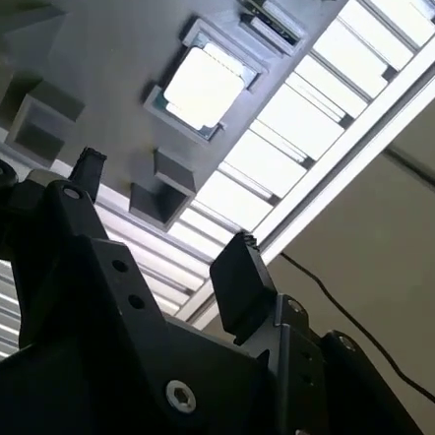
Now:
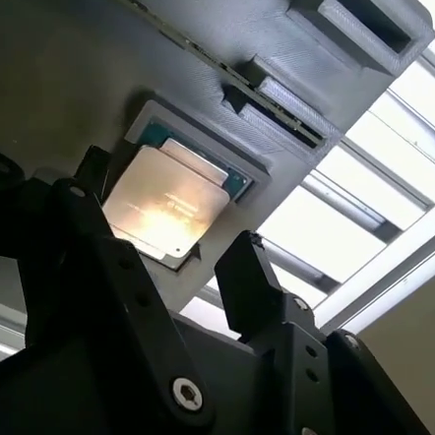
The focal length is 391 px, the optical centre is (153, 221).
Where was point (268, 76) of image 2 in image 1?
[267, 0]
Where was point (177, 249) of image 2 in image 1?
[211, 119]
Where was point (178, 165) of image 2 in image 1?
[214, 60]
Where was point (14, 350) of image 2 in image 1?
hidden
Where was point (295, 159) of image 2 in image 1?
[283, 61]
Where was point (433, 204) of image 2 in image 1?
[372, 99]
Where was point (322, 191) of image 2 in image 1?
[301, 88]
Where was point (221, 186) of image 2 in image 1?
[239, 76]
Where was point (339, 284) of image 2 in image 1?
[314, 161]
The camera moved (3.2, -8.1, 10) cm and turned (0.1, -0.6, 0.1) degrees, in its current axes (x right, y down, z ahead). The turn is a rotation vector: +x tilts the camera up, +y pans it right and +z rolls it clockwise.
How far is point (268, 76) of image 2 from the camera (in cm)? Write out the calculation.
Match in image 1: (267, 0)
Lens distortion: small
With the camera's turn undone = (267, 0) rotated by (-0.1, 0.6, -0.1) degrees = (271, 0)
Disparity in y = 0 − 76 = -76 px
Pixels from centre = 0 − 221 = -221 px
Depth = (focal length × move down − pixels from centre × move ahead) ÷ disparity = (391 × (-8.1) − (-221) × 10) ÷ (-76) = (-3167.1 − (-2210)) ÷ (-76) = -957.1 ÷ (-76) = 12.6 cm
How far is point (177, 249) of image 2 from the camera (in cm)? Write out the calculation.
Match in image 1: (211, 119)
Lens distortion: small
With the camera's turn undone = (211, 119) rotated by (-0.1, 0.6, -0.1) degrees = (215, 119)
Disparity in y = 119 − 249 = -130 px
Pixels from centre = 119 − 221 = -102 px
Depth = (focal length × move down − pixels from centre × move ahead) ÷ disparity = (391 × (-8.1) − (-102) × 10) ÷ (-130) = (-3167.1 − (-1020)) ÷ (-130) = -2147.1 ÷ (-130) = 16.5 cm
